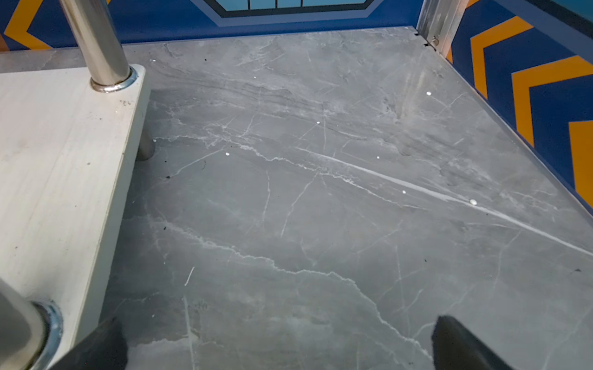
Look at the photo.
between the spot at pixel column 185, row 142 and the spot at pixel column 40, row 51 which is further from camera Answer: The spot at pixel column 40, row 51.
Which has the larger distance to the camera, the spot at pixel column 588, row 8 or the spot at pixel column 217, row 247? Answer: The spot at pixel column 588, row 8.
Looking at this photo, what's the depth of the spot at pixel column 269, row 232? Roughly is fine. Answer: 9 inches.
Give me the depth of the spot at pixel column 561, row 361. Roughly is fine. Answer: 7 inches.
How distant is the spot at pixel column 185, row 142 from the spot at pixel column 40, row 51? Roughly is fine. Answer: 11 inches.
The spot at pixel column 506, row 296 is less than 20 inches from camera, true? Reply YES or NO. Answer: YES.
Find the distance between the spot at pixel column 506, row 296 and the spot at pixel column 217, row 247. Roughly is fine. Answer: 7 inches.
